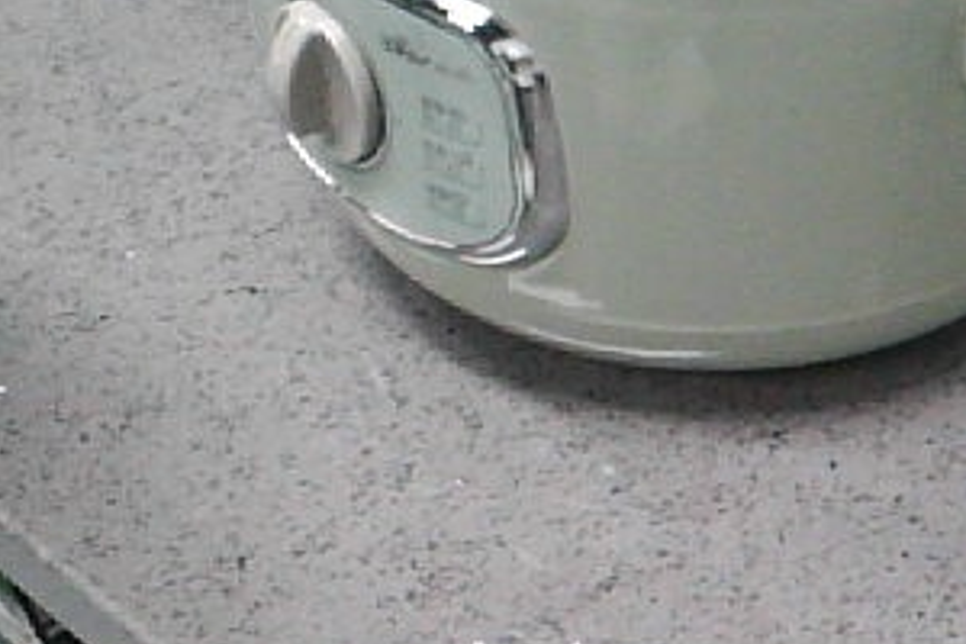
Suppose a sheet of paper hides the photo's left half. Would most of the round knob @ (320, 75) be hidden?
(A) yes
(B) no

A

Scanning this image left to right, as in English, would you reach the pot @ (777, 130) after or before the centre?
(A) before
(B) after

B

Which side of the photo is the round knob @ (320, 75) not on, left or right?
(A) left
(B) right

B

